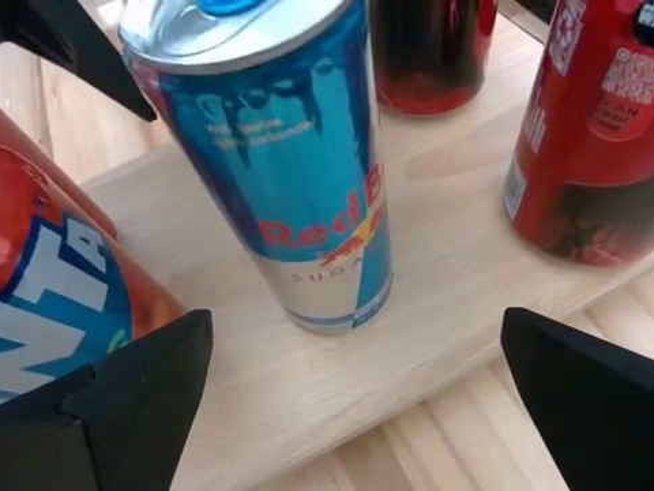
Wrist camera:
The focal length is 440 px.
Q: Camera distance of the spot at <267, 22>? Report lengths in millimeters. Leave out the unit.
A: 80
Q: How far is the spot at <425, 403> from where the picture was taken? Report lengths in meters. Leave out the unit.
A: 0.211
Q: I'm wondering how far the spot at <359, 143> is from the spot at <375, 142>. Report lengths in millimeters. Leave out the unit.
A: 10
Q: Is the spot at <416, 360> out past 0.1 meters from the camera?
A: yep
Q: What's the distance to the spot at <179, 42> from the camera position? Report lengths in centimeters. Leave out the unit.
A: 8.4
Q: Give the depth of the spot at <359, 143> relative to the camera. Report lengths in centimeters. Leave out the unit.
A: 10.7
